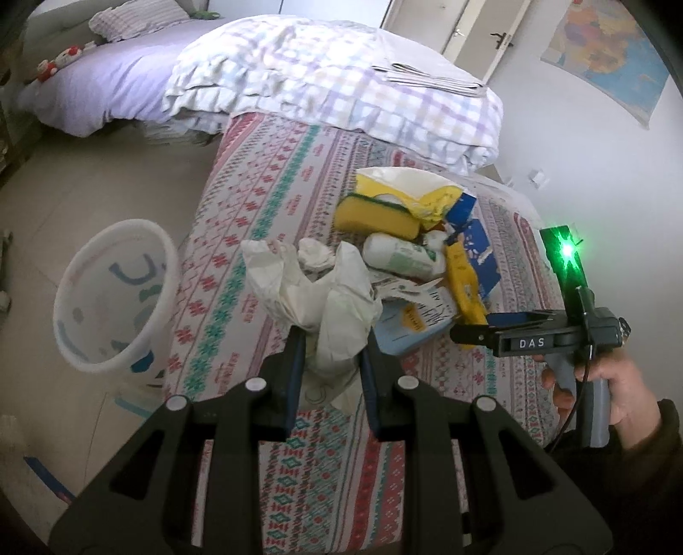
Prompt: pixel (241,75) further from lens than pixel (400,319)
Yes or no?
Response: yes

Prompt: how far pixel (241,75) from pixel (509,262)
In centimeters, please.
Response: 57.7 centimetres

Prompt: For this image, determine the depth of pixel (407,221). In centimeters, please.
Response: 27.3 centimetres

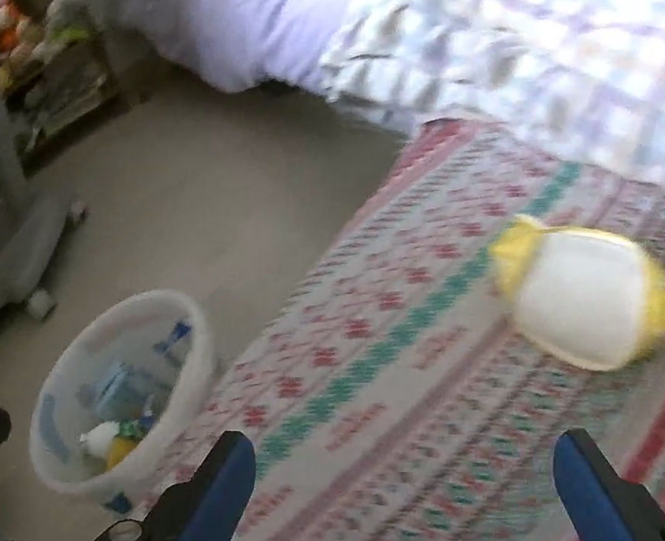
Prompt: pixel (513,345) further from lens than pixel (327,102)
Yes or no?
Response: no

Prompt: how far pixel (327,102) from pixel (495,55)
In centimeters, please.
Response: 85.3 centimetres

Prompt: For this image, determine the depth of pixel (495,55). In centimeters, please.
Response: 35.5 centimetres

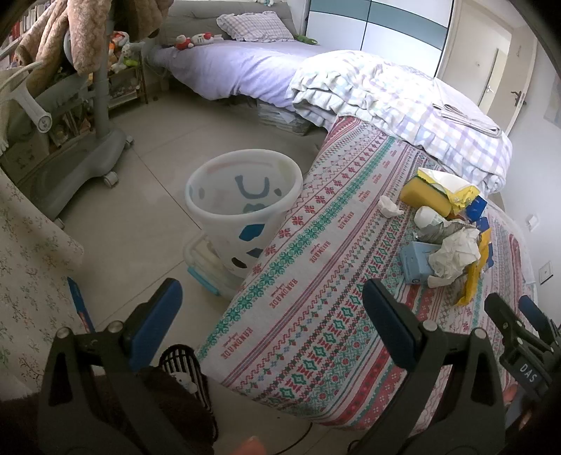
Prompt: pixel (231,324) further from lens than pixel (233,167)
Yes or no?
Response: no

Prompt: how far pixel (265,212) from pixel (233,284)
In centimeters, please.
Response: 20.5 centimetres

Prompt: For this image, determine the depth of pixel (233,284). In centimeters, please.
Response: 40.8 centimetres

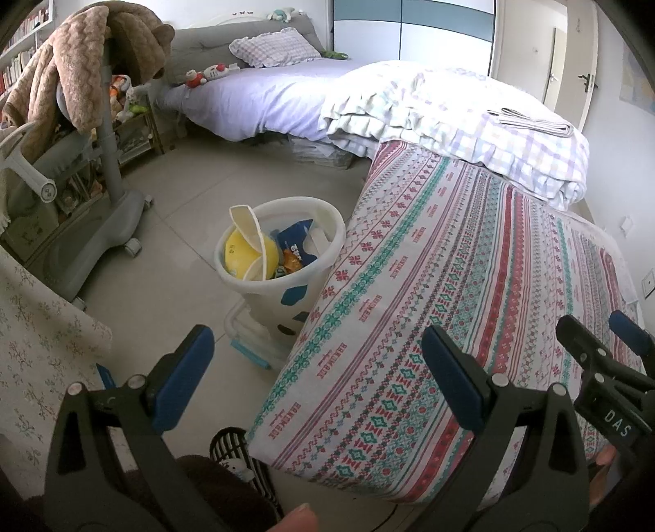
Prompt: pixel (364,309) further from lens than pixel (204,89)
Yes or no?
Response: no

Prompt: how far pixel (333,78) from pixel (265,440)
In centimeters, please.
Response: 86.9 centimetres

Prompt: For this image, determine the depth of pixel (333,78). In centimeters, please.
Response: 64.9 centimetres

